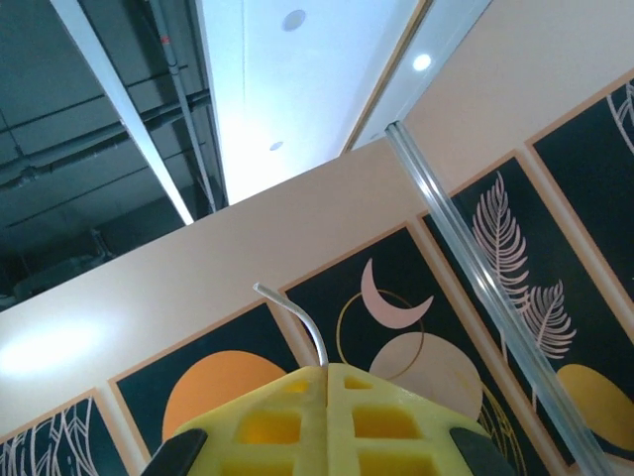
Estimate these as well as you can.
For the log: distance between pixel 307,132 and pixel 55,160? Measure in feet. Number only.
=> 6.3
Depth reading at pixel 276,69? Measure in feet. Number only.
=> 7.9
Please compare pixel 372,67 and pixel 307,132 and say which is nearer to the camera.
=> pixel 372,67
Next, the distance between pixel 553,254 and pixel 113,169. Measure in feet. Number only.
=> 13.4
